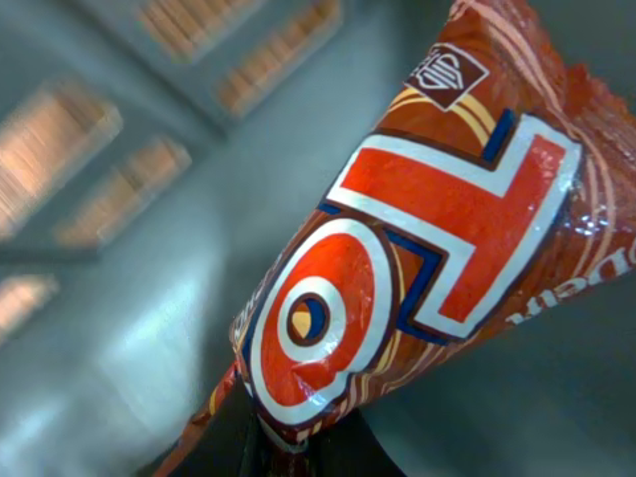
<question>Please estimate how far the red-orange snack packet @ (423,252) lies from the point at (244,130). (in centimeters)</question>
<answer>4.5cm</answer>
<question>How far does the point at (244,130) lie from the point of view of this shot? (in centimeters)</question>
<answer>8.5cm</answer>
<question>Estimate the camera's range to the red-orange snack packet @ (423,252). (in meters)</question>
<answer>0.060m</answer>
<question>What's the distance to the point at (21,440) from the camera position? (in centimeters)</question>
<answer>9.6cm</answer>
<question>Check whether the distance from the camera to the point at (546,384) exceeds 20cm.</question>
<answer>no</answer>
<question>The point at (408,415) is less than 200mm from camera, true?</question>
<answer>yes</answer>
